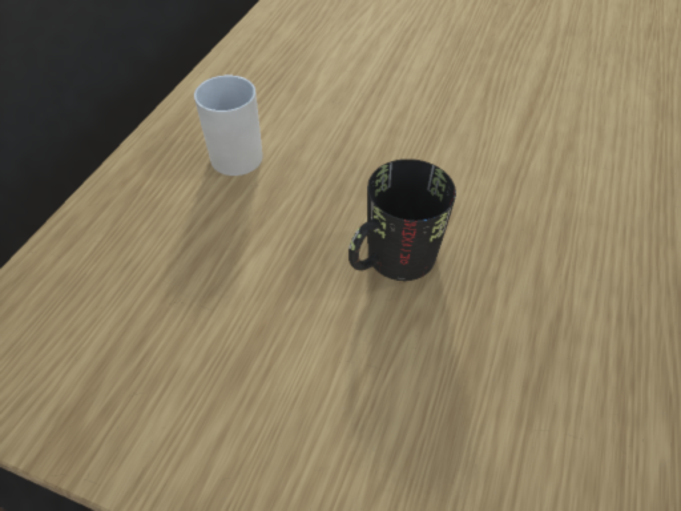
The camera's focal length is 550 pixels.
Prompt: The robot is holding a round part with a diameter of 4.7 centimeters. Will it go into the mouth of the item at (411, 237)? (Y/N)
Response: Y

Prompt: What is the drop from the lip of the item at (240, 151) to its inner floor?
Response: Roughly 8.6 centimeters

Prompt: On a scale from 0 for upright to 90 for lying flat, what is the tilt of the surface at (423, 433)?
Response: Roughly 90°

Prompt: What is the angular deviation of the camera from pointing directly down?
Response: Roughly 38°

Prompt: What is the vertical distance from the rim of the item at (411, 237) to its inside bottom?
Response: Roughly 9.1 centimeters

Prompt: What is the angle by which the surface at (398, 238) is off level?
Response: Roughly 87°

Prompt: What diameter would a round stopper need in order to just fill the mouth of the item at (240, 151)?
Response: Roughly 6.1 centimeters

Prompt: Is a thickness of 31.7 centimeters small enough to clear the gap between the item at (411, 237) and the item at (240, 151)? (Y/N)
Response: N

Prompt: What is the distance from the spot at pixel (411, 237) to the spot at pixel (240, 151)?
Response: Roughly 23.6 centimeters

